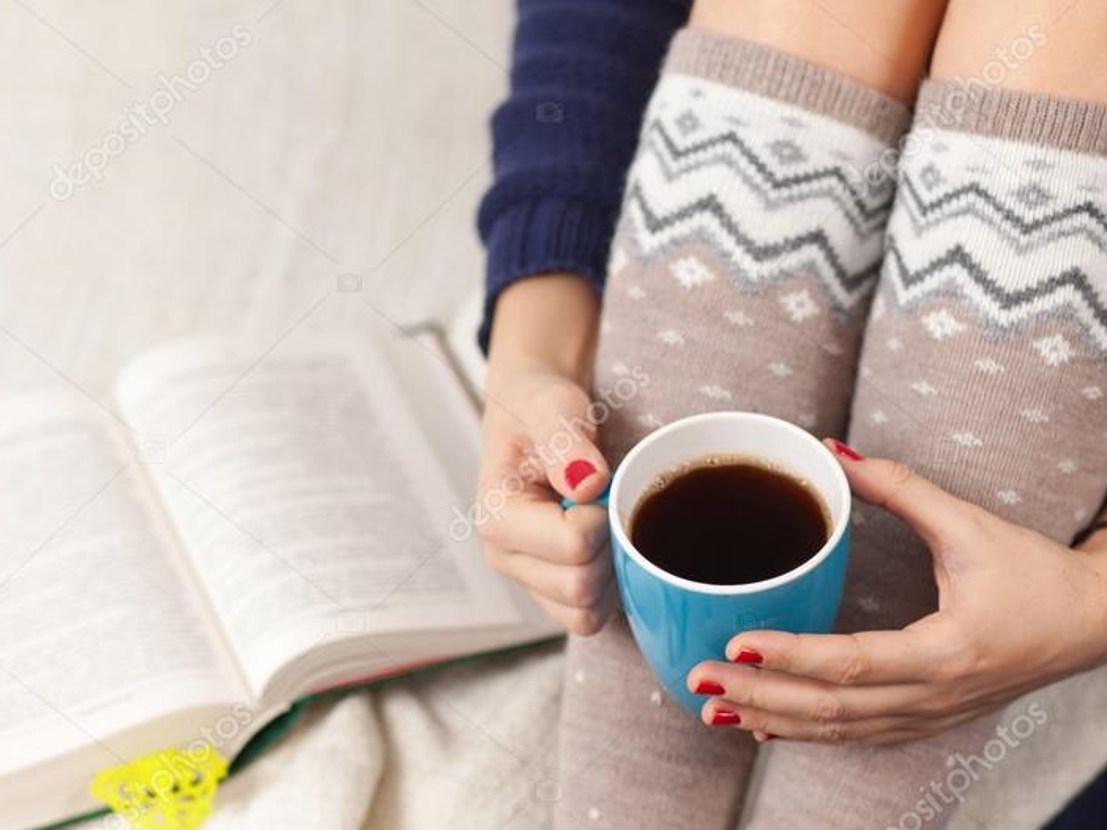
what depth is the sweater cuff at (546, 246) at
(1) 85.7 inches
(2) 36.7 inches
(3) 56.1 inches
(4) 130.9 inches
Answer: 2
what depth is the blue ceramic mug at (741, 605) at
(1) 29.3 inches
(2) 12.8 inches
(3) 19.4 inches
Answer: 1
what depth is the sock cuff at (1052, 122) at
(1) 57.8 inches
(2) 16.5 inches
(3) 30.9 inches
(4) 8.9 inches
Answer: 3
what depth is the open book at (125, 575) at
(1) 54.6 inches
(2) 79.1 inches
(3) 37.8 inches
(4) 114.4 inches
Answer: 3
I'm curious how wide the blue ceramic mug at (741, 605) is.
(1) 1.7 inches
(2) 3.4 inches
Answer: 2
